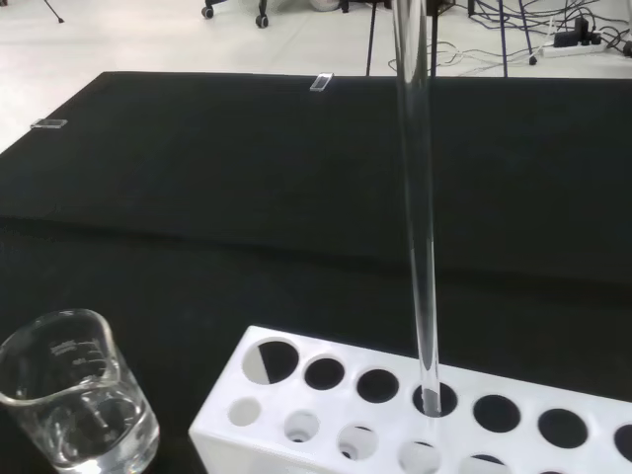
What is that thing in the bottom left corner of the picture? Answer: A glass beaker
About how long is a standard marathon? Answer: About 42.2 kilometres
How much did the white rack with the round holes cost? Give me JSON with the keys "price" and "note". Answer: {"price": null, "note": "The photo can't show what the rack cost."}
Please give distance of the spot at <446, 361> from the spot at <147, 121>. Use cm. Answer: 50.8 centimetres
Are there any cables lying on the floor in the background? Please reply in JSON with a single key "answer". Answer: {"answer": "yes"}
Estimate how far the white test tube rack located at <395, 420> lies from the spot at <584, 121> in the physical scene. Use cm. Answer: 47.0 centimetres
